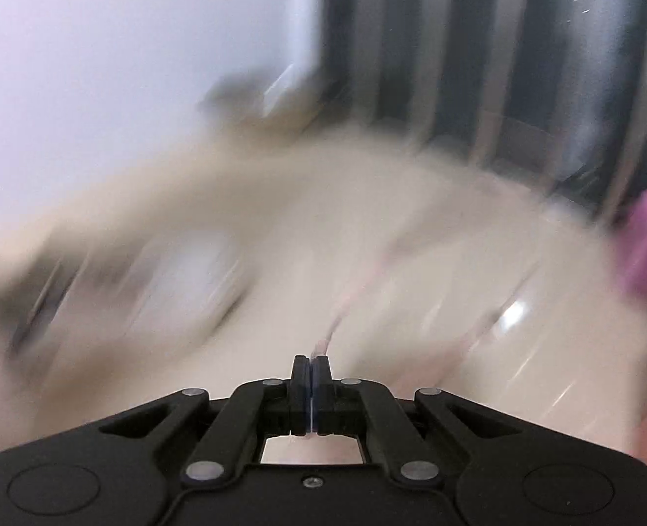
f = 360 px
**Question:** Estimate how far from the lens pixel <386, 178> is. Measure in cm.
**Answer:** The camera is 60.0 cm from pixel <386, 178>.

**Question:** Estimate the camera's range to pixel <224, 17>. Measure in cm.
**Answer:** I'd say 63.9 cm.

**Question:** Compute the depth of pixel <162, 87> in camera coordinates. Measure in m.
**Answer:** Depth: 0.615 m.

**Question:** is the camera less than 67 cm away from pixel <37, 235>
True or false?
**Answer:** True.

